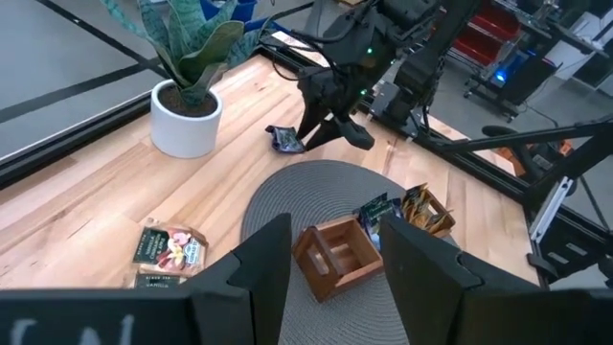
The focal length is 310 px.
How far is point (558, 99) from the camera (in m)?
4.041
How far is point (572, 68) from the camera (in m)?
3.509
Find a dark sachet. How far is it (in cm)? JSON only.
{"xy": [285, 143], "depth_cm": 53.5}
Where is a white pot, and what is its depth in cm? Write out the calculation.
Pixel: (184, 135)
Endpoints: (151, 114), (217, 127)
Span in the image = sqrt((217 - 151)^2 + (127 - 114)^2) = 67 px
Actual span: about 8.9 cm
Depth = focal length * actual span / span in the image = 310 * 8.9 / 67 = 41.2 cm
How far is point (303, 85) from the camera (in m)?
0.499
